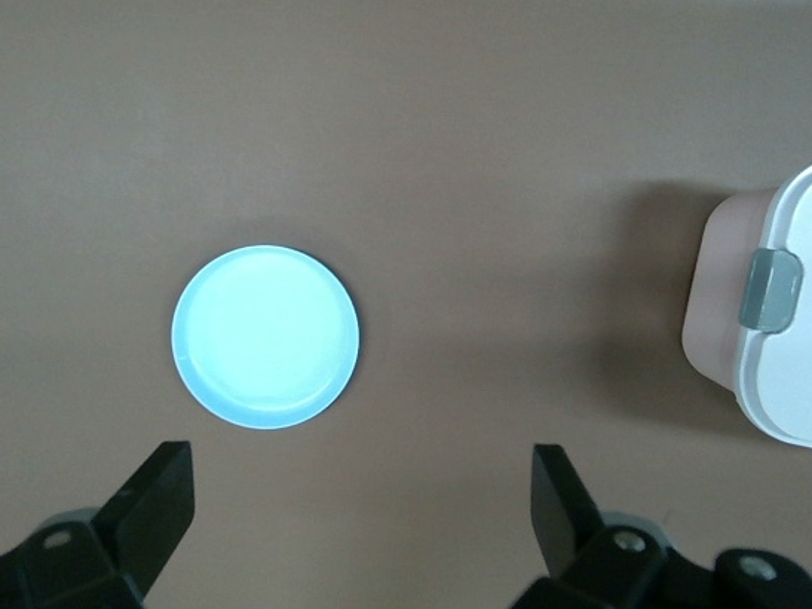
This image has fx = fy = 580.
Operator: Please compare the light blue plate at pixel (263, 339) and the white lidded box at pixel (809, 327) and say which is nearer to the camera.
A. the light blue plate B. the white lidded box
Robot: B. the white lidded box
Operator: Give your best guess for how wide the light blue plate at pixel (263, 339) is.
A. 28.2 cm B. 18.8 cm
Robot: B. 18.8 cm
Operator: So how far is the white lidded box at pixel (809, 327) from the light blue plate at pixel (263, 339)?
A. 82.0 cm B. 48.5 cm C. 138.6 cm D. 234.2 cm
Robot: B. 48.5 cm
